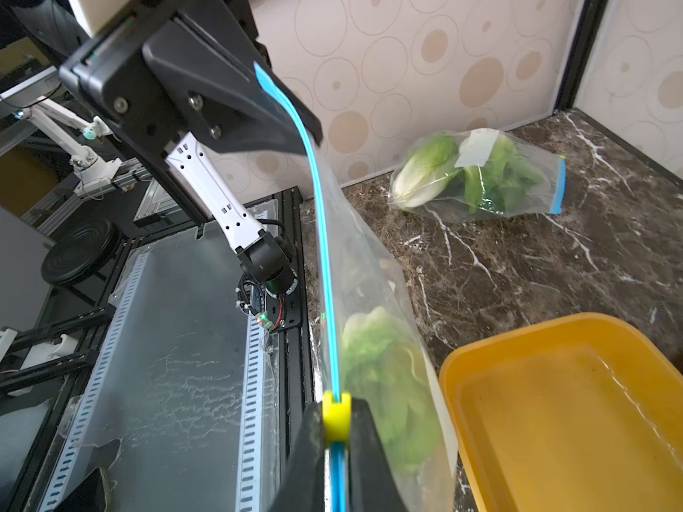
Operator: Determine whether pixel (x=199, y=238) or the yellow slider at (x=336, y=414) is closer to the camera.
Robot: the yellow slider at (x=336, y=414)
Operator: what's the real distance pixel (x=61, y=248) to the yellow slider at (x=336, y=414)
Use cm. Roughly is fine.
Robot: 169 cm
Operator: Could you estimate how far pixel (x=124, y=440) is from the camera? Use cm. Roughly is fine.
Robot: 51 cm
